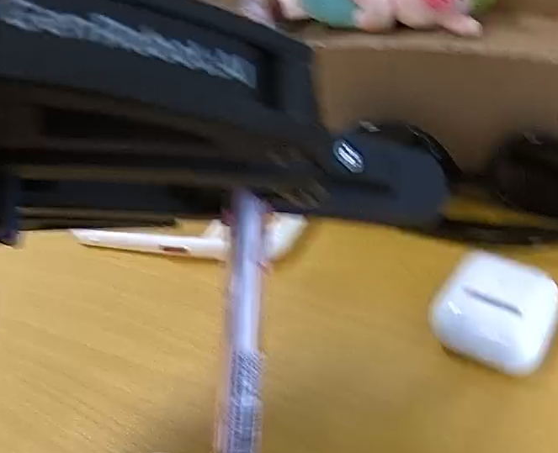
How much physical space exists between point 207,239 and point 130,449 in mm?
123

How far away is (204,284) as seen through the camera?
0.823ft

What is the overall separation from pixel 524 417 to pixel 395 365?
0.176 ft

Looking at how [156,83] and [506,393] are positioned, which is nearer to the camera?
[156,83]

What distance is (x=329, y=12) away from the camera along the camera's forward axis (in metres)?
0.47

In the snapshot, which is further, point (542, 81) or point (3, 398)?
point (3, 398)

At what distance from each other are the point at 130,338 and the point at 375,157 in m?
0.16

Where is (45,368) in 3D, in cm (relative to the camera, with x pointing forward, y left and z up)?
(23.1, 11.5, -6.8)

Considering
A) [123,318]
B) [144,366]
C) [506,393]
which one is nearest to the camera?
[506,393]

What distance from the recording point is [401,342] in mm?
195

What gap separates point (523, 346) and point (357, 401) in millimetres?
63

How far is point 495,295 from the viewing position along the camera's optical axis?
6.96 inches

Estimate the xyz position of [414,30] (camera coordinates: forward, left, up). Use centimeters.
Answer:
(45.0, -12.8, 18.6)

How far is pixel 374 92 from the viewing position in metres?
0.23

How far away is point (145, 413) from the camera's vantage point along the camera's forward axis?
0.19 m

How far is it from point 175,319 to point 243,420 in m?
0.13

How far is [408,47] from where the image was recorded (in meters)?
0.20

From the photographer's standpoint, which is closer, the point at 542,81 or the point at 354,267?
the point at 542,81

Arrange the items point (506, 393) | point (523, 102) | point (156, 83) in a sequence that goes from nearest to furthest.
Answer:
1. point (156, 83)
2. point (506, 393)
3. point (523, 102)

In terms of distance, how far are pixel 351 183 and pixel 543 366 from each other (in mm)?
115

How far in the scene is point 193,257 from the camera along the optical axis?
0.27 m

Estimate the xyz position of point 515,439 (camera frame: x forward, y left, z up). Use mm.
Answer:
(150, -82, -66)

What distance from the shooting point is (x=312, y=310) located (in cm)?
22.0
